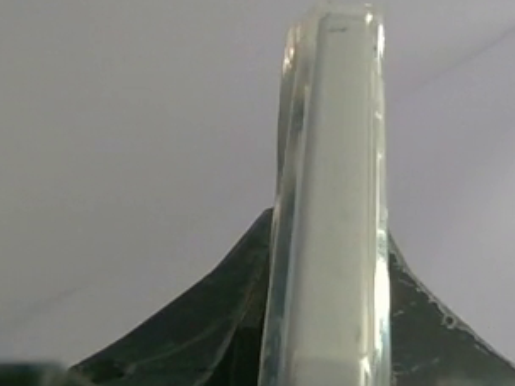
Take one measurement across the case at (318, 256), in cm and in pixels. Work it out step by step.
Real size ≈ 1.2 cm
Edge pixels: (273, 252), (386, 262)
Size in the image = √((386 − 273)² + (262 − 252)²) = 113 px
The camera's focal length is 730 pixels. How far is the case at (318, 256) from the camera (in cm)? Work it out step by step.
Distance = focal length × real size / size in the image = 730 × 1.2 / 113 = 7.8 cm
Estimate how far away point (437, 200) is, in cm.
92.4
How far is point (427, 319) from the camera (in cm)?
9.2
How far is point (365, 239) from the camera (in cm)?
7.6
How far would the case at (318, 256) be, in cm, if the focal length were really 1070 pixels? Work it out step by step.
Distance = focal length × real size / size in the image = 1070 × 1.2 / 113 = 11.4 cm
